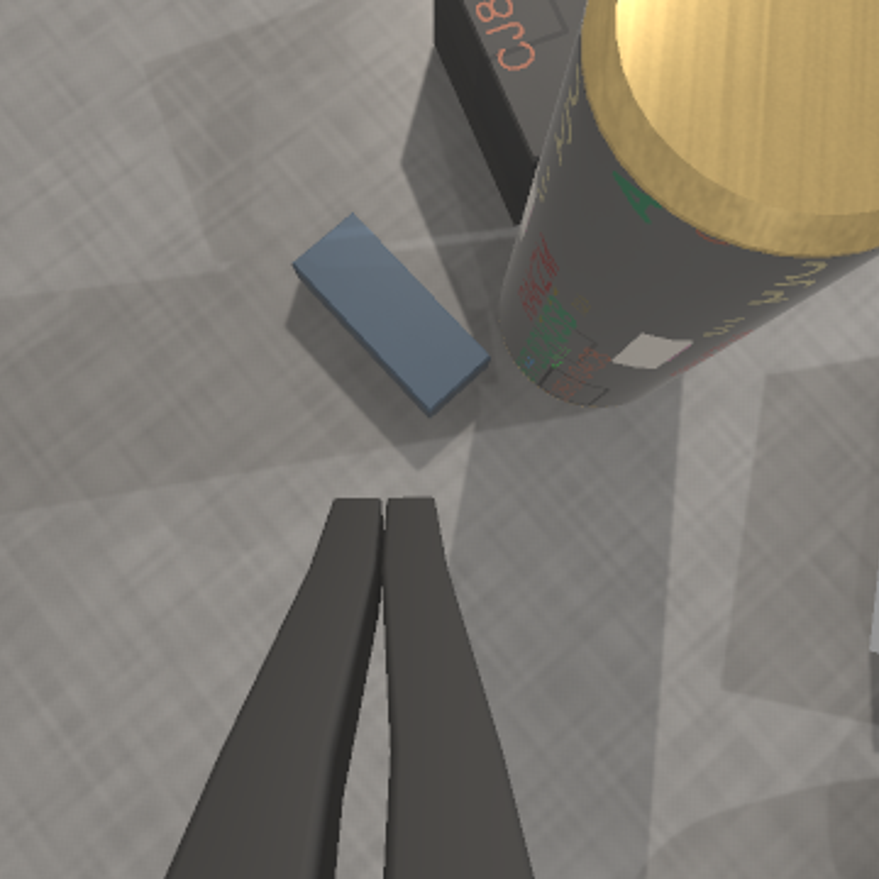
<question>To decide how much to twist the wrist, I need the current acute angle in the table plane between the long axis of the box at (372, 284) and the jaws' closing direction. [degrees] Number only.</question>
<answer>48</answer>
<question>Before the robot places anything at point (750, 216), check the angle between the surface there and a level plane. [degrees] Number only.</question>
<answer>44</answer>
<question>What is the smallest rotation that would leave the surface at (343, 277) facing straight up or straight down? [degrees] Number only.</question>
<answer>0</answer>
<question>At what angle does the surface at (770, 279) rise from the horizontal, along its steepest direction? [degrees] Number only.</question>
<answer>90</answer>
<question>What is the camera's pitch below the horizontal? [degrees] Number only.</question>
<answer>82</answer>
